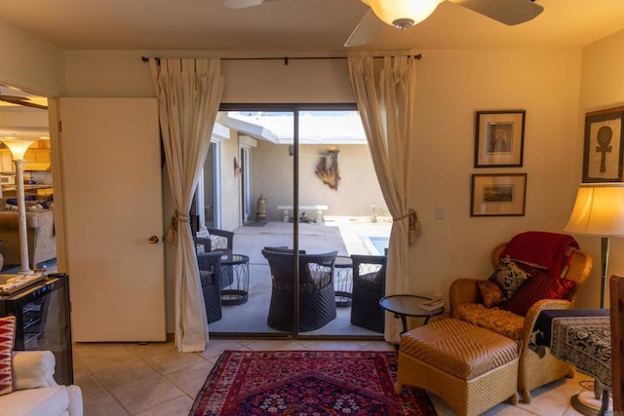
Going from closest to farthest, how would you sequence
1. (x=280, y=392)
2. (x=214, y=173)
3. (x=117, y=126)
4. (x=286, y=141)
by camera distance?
(x=280, y=392) < (x=117, y=126) < (x=286, y=141) < (x=214, y=173)

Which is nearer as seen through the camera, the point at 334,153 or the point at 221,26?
the point at 221,26

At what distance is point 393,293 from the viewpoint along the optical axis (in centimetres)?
316

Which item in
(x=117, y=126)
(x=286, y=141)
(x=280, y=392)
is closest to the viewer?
(x=280, y=392)

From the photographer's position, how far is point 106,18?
2486mm

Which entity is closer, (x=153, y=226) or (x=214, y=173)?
(x=153, y=226)

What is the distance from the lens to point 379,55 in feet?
10.1

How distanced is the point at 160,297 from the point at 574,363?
296cm

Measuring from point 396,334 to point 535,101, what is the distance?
2.32 meters

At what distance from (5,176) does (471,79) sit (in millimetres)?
11679

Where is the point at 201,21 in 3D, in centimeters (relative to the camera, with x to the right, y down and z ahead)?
(-76, -128, 255)

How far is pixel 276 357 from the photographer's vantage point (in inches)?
118

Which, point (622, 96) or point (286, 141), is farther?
point (286, 141)

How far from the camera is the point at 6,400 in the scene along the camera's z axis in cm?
163

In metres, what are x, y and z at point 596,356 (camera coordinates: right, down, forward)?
(1.35, 0.70, 1.76)

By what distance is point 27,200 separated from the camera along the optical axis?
29.2ft

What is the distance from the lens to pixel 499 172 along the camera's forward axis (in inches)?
125

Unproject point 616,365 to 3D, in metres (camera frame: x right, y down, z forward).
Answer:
(1.20, 0.62, 1.46)

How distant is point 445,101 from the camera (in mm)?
3152

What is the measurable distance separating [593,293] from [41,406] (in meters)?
3.74

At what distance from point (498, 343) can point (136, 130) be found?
3.11 m

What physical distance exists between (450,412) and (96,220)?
3063 mm

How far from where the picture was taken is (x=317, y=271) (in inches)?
138
